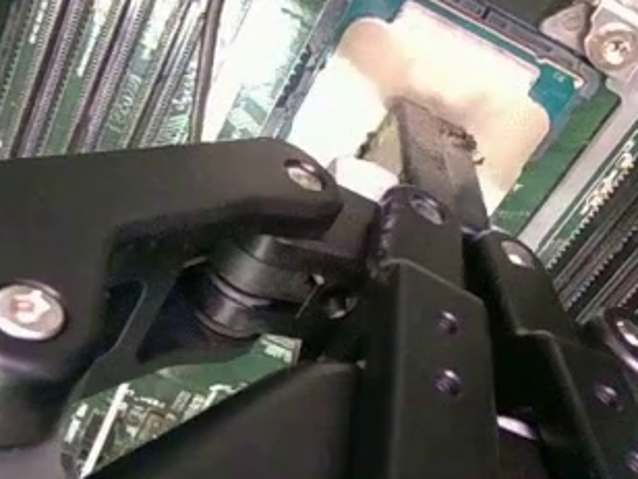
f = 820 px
<question>How far apart are pixel x=309, y=42 and pixel x=272, y=399 in real space, point to point?</question>
<answer>approximately 91 millimeters</answer>
<question>Pixel x=326, y=146 — depth?</question>
<answer>approximately 159 millimeters</answer>
<question>What's the depth to pixel x=549, y=206?</question>
<answer>approximately 169 millimeters</answer>
<question>What's the z-distance of pixel x=607, y=7 from the camera?</question>
<answer>approximately 142 millimeters</answer>
<question>Which of pixel x=220, y=110 and pixel x=272, y=399 is at the greater distance from the camera?</question>
<answer>pixel x=220, y=110</answer>
